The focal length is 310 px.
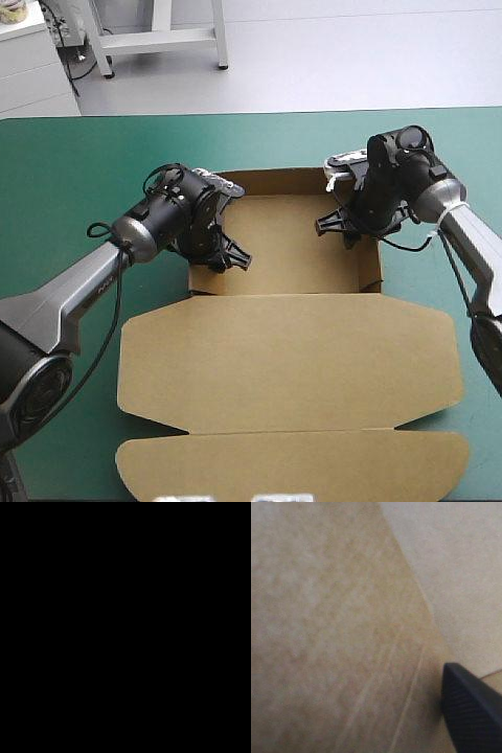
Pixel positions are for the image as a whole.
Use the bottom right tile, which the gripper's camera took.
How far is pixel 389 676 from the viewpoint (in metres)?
0.088

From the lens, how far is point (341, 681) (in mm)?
70

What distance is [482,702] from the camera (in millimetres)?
89

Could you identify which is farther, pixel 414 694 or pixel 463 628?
pixel 463 628

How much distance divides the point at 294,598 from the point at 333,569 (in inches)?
0.75

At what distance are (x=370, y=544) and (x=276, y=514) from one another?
0.042 m

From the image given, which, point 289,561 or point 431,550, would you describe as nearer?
point 289,561

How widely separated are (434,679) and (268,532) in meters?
0.079

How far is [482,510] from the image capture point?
0.139 m

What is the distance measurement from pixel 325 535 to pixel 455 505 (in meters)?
0.082

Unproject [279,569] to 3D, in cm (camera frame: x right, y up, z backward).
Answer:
(-2.0, 1.2, -6.3)

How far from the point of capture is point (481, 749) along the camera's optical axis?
0.268ft

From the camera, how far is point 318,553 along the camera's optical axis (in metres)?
0.077

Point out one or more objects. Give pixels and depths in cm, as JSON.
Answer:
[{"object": "board", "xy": [288, 630], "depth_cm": 6.1}]

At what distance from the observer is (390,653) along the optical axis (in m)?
0.092

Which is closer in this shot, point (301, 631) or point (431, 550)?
point (301, 631)

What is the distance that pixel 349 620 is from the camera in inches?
3.11

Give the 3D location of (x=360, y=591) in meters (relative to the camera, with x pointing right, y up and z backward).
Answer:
(-0.005, 0.010, -0.088)
